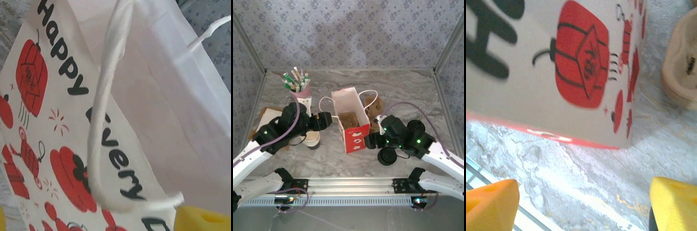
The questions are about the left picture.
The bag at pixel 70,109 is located 84 millimeters from the end effector's fingertips.
